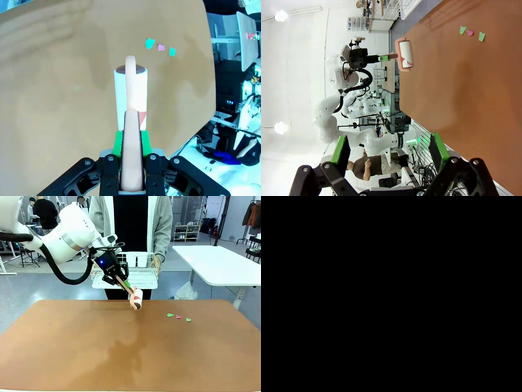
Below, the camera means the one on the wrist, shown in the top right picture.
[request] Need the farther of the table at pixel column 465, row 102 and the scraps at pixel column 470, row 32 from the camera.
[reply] table
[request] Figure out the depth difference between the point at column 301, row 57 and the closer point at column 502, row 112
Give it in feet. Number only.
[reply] 9.9
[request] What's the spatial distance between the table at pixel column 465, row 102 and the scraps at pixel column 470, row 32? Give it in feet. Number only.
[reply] 0.8
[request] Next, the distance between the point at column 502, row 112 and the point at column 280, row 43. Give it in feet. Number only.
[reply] 15.4
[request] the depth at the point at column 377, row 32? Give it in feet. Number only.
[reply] 12.7
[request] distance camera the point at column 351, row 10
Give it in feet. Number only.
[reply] 11.6
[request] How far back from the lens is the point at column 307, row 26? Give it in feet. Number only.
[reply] 10.6
